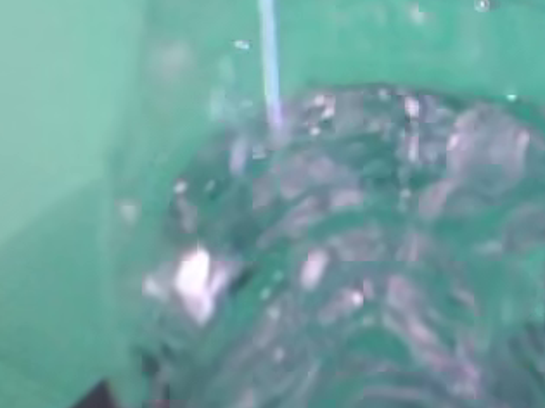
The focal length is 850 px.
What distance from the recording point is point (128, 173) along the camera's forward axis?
1.046 feet

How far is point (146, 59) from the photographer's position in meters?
0.38

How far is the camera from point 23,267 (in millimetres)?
291

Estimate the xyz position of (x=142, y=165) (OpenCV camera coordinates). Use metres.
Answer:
(-0.047, -0.015, 0.321)

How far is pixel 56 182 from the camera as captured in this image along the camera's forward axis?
32.1 centimetres

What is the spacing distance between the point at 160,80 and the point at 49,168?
0.06m

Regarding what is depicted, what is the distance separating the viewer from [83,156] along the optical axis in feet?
1.08

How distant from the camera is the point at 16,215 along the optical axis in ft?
1.01

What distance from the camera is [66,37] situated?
1.303ft

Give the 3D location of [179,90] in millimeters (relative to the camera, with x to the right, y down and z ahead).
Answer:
(-39, -47, 354)

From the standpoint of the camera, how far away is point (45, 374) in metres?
0.26

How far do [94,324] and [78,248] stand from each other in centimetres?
3.4

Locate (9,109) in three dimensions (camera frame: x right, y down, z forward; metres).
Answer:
(-0.106, -0.039, 0.358)

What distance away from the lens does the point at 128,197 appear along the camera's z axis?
1.013 feet
